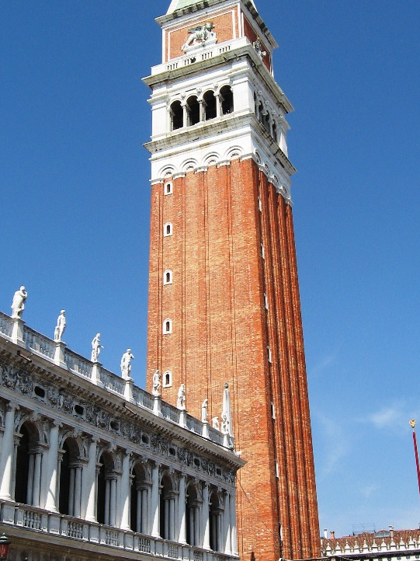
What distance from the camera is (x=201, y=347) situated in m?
52.3

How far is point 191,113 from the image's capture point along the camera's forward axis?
6018cm

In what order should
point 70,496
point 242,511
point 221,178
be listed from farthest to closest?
point 221,178
point 242,511
point 70,496

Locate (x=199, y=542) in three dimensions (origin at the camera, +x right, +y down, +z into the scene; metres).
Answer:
(-0.44, 11.73, 38.28)

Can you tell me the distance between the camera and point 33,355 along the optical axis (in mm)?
27381

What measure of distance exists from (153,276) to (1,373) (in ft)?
99.0

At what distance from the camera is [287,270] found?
59.3 m

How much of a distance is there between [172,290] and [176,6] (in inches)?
946

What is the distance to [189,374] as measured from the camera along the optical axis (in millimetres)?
51943

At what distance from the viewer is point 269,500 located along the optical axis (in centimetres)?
4666

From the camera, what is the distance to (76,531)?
1121 inches

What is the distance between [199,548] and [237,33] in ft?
124

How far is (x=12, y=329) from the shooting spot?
27.1 meters

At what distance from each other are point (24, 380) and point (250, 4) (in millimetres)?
43592

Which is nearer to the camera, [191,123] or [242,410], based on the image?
[242,410]

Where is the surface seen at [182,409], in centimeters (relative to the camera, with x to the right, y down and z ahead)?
(-123, 582, 3858)

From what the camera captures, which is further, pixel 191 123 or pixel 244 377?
pixel 191 123

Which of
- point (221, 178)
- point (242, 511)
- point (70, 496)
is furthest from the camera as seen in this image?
point (221, 178)

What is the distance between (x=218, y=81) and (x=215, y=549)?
3257 centimetres

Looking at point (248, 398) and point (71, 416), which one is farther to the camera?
point (248, 398)

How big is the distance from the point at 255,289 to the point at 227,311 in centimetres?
226

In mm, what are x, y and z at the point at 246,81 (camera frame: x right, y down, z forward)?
(2509, -13725, 57551)

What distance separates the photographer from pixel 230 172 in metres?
56.3
